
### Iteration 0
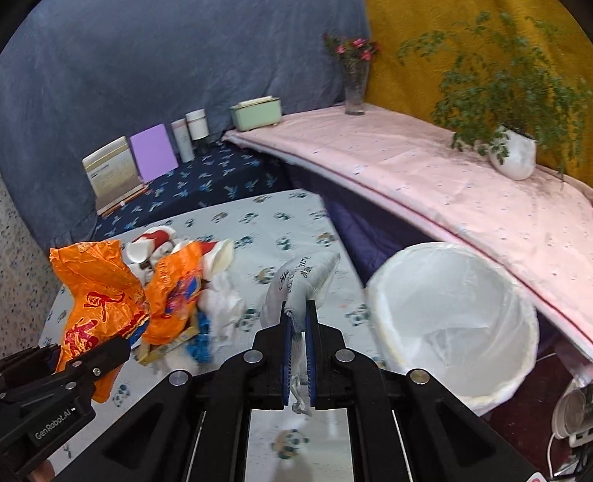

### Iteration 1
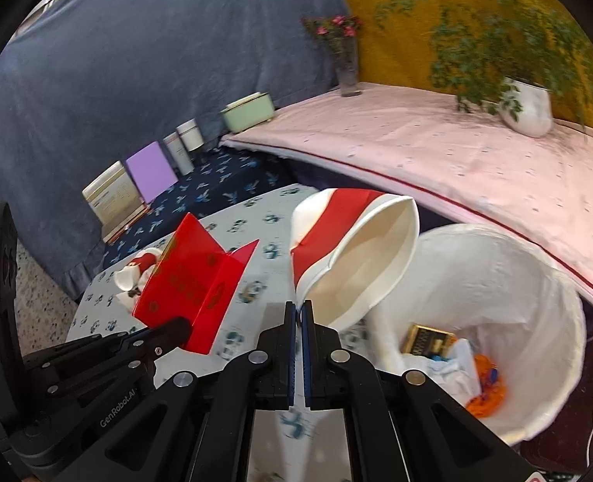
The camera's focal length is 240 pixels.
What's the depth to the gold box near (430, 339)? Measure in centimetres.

33.1 centimeters

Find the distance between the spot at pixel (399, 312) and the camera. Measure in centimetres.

28.1 centimeters

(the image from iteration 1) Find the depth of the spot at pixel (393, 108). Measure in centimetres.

61.0 centimeters

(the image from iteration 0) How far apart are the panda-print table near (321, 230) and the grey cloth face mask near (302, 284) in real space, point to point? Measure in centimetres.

29.3 centimeters

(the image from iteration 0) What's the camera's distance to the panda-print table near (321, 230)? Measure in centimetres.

41.6 centimeters

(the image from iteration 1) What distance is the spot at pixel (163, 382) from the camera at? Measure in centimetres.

22.5 centimeters

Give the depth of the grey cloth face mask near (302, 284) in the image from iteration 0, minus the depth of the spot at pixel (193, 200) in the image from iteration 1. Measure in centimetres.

-55.4 centimeters

